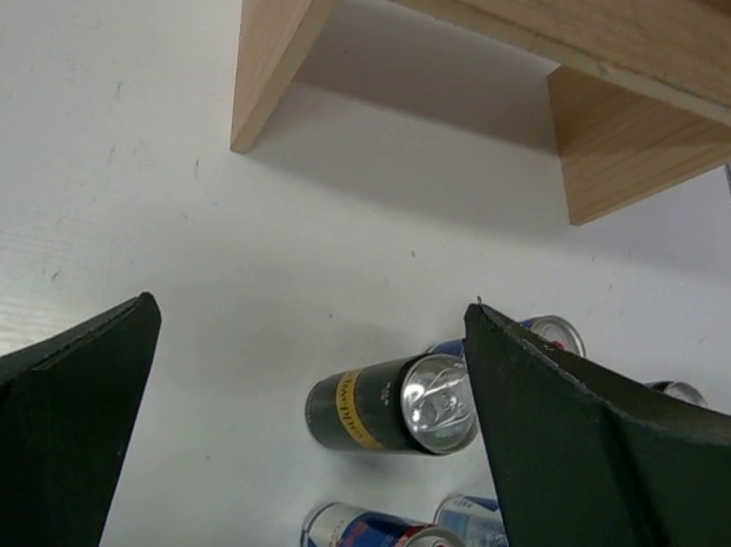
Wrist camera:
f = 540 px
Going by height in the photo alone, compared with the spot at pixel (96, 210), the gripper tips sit lower.
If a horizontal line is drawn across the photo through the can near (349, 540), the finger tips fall above it.
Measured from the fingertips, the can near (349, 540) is 9 in away.
